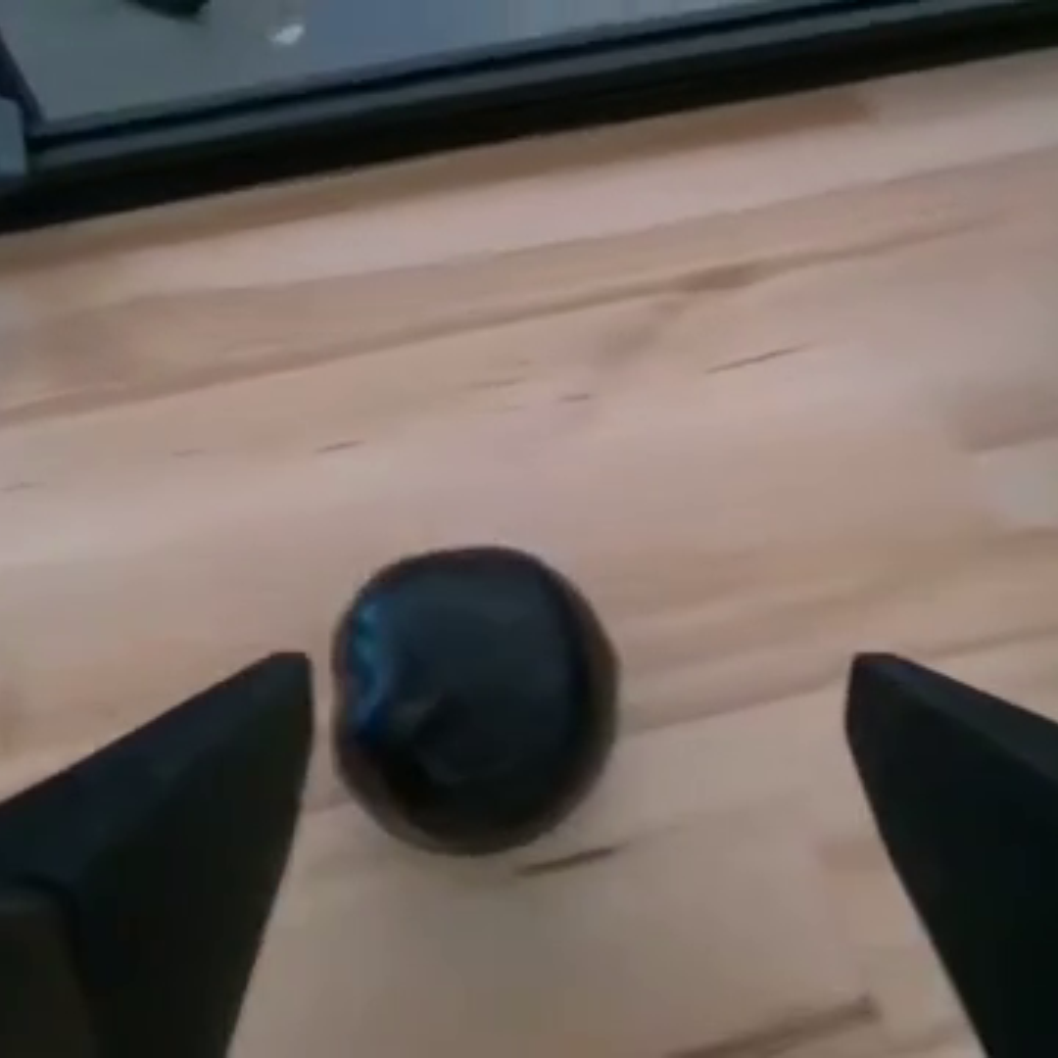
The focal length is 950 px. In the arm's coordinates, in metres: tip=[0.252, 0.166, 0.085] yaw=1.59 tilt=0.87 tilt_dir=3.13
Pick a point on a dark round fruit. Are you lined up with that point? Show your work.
Dark round fruit: pixel (471, 700)
Spot straight below the gripper: (548, 837)
Gap right in the image ~ -0.014 m
Gap up in the image ~ 0.019 m
Image right, in the arm's axes = (cos(yaw), sin(yaw)) = (cos(1.59), sin(1.59)) = (-0.019, 1.000)
Image up, in the arm's axes = (-sin(yaw), cos(yaw)) = (-1.000, -0.019)
Move = gap right * image right + gap up * image up = -0.014 * (-0.019, 1.000) + 0.019 * (-1.000, -0.019) = (-0.019, -0.014) m
New position = tip + move = (0.252, 0.166) + (-0.019, -0.014) = (0.233, 0.152) m
Distance to move = sqrt((-0.019)**2 + (-0.014)**2) = 0.024 m
Lined up (within 0.02 m)? 0.024 >= 0.02, so no
